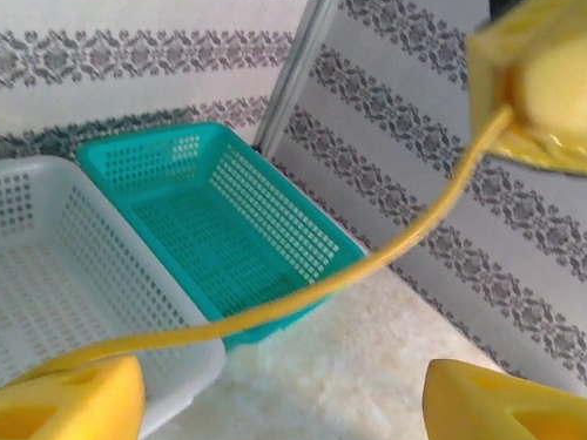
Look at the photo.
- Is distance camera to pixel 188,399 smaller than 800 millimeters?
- yes
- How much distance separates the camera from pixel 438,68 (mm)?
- 735 millimeters
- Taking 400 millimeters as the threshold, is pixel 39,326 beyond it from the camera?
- yes
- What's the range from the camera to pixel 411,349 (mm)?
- 705 millimeters
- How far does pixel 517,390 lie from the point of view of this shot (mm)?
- 77 millimeters
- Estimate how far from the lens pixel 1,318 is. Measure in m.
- 0.488 meters
